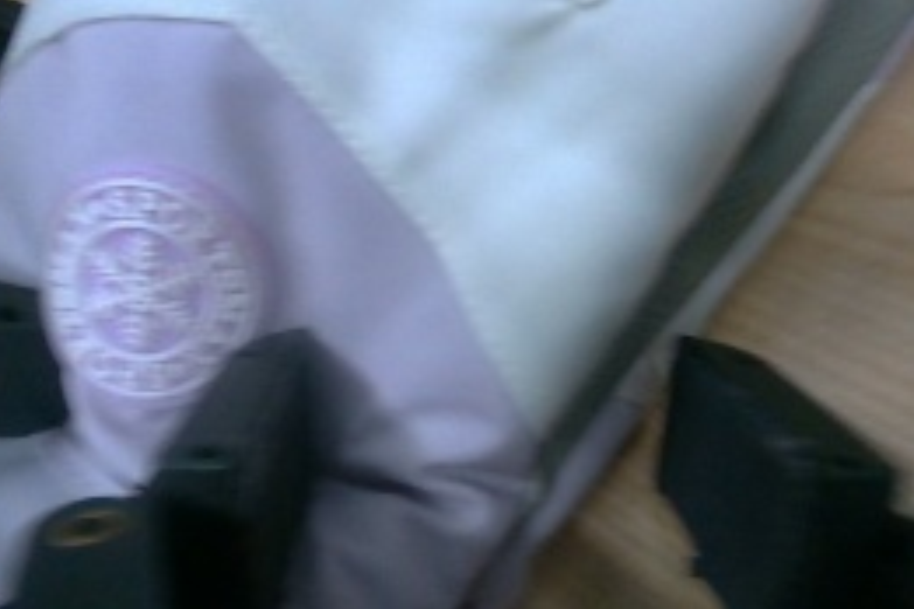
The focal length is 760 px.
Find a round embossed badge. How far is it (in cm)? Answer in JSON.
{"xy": [131, 243], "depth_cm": 8.7}
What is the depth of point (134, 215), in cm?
8.7
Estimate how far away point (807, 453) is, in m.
0.066
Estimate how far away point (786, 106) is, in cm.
11.5
